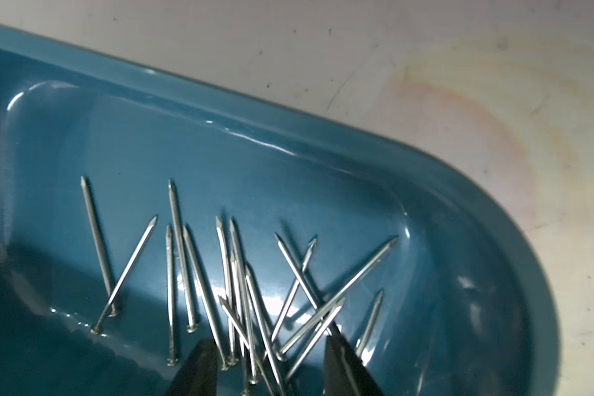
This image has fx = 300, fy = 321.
> Vertically, in the tool's frame, how far is it from the tool tip's line to the blue box @ <492, 246>? Tell me briefly.
5cm up in the tool frame.
> In which lateral direction, left or right, does the blue box @ <492, 246> sit relative to the gripper? Answer in a sentence.
It's right for the blue box @ <492, 246>.
